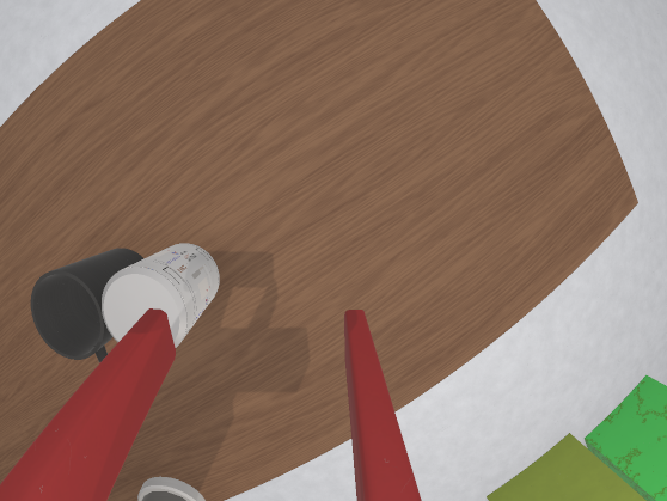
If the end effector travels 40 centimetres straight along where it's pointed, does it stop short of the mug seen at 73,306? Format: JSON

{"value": false}

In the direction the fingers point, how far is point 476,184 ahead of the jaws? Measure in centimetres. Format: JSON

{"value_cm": 27.5}

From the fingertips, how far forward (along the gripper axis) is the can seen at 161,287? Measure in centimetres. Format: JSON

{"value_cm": 12.3}

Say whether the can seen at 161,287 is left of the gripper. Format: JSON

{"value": true}

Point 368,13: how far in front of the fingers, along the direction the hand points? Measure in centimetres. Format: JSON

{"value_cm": 30.4}

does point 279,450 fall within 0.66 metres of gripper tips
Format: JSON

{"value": true}

